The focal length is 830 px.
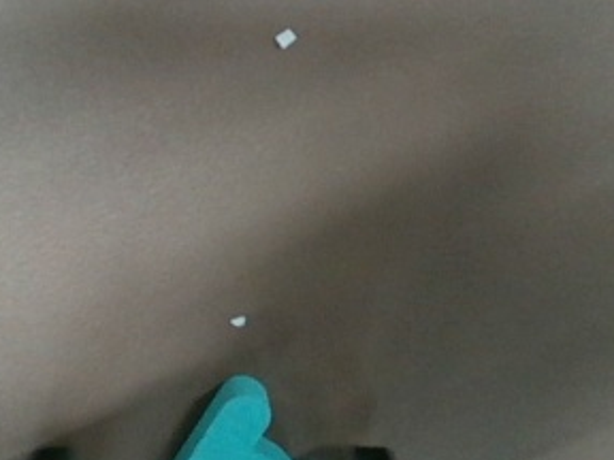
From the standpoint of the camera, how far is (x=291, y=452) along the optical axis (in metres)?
0.16

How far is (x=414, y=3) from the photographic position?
136 mm

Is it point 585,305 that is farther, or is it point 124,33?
point 585,305

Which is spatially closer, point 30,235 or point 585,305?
point 30,235

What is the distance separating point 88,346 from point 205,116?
0.153 feet

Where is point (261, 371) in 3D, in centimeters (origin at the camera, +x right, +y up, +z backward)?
(-0.9, -2.6, -15.3)

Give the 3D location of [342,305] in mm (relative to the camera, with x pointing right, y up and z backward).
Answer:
(6, -13, -152)

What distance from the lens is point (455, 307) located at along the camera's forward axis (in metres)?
0.15

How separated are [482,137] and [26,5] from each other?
7.9cm

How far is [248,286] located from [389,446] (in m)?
0.04

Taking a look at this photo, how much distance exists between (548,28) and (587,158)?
0.98 inches

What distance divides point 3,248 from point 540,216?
3.73 inches

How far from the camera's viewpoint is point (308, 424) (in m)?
0.16

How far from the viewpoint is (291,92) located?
0.451 feet

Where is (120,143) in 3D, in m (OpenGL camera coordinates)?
(-0.031, 0.014, -0.136)

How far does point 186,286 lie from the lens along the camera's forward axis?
146mm

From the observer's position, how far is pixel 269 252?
14.6cm

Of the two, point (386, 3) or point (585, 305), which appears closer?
point (386, 3)

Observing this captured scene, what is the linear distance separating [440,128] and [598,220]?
0.04 meters

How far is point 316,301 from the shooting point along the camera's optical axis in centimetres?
15.0

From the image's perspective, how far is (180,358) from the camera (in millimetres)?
150
